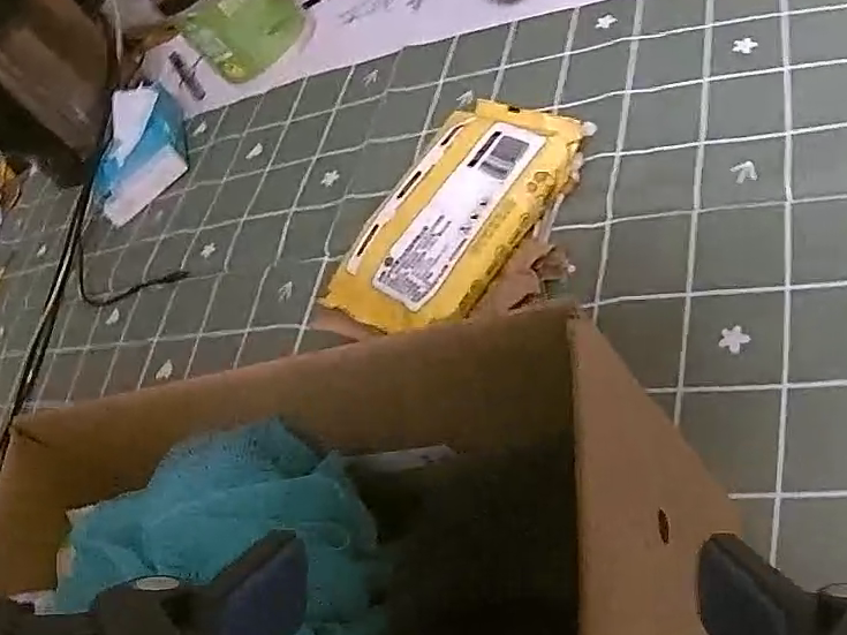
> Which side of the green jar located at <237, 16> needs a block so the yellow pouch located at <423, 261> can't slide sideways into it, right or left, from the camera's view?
right
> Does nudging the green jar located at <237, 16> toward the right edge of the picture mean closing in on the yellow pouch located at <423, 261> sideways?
yes
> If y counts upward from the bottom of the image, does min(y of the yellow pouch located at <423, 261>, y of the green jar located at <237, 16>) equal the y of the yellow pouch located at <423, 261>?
yes
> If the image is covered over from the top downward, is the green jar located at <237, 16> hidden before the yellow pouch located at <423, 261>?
yes
